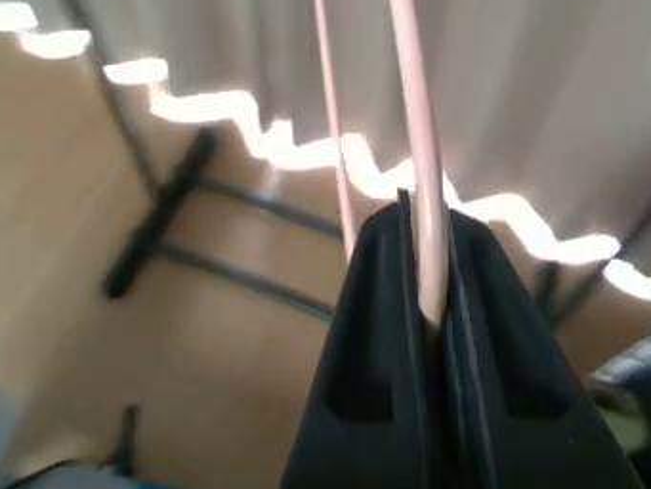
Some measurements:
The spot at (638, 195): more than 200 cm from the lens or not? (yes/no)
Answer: No.
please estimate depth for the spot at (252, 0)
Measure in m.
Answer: 1.012 m.
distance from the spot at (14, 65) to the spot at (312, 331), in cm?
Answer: 92.2 cm.
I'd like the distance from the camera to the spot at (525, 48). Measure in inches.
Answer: 33.6 in.
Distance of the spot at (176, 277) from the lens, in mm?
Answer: 1212 mm.
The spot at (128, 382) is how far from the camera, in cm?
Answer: 112.8 cm.
